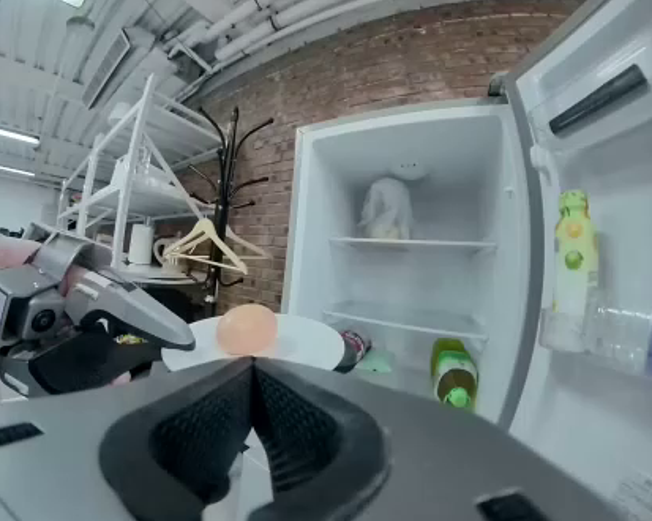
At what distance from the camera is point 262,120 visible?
4.424 ft

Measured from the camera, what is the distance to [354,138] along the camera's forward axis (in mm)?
527

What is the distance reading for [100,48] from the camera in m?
1.009

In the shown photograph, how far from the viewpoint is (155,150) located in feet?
2.863

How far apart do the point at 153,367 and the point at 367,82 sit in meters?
1.403

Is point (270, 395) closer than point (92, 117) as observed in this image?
Yes

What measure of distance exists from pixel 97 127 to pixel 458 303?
4.296m

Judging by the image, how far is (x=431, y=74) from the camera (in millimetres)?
942

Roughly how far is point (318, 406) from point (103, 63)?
2.616 metres

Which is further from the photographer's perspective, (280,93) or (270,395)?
(280,93)

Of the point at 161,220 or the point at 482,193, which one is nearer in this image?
the point at 482,193

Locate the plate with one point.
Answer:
(300, 341)

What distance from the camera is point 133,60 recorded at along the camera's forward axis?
43.62 inches

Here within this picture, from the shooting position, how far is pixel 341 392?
82 mm

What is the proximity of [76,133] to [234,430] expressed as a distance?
4600mm

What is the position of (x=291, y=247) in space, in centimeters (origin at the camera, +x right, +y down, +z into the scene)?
(-7.9, -3.1, 54.7)

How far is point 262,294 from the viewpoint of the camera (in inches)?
49.80

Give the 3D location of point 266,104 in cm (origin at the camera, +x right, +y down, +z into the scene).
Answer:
(-34.7, -102.0, 134.7)
